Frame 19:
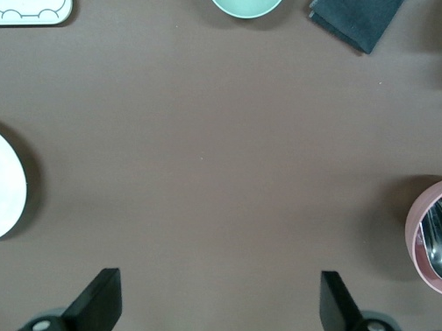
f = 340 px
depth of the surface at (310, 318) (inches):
24.8
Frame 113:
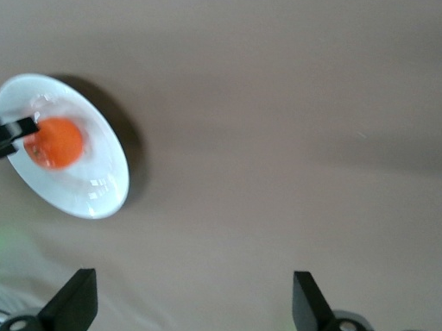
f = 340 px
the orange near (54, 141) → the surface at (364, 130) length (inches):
14.9
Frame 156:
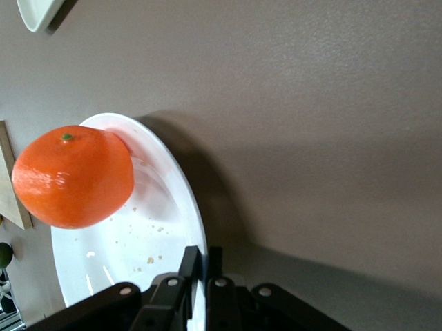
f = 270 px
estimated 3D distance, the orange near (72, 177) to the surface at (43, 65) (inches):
10.5
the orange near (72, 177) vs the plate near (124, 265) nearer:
orange
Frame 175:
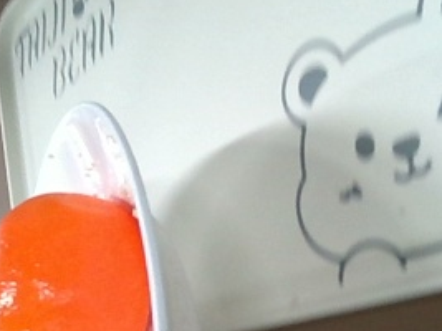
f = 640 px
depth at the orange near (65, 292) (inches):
8.2
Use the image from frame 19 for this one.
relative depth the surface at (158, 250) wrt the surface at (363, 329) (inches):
20.3
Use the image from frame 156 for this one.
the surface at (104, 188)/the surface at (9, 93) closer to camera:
surface at (104, 188)
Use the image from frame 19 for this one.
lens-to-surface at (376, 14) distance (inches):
19.2
